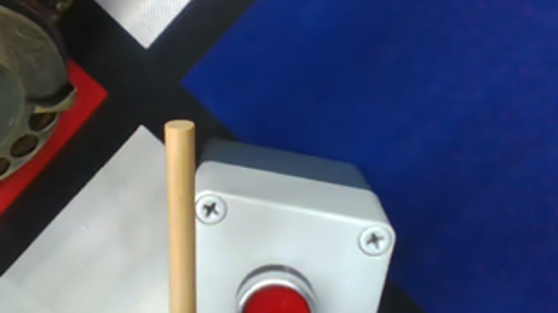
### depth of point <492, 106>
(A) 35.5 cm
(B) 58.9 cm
A

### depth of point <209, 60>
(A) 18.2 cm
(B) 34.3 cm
B

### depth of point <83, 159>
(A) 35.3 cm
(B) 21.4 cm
A

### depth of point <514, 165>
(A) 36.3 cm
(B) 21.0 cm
A

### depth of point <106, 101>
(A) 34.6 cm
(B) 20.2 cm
A

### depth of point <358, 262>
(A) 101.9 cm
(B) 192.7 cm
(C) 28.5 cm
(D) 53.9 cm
C

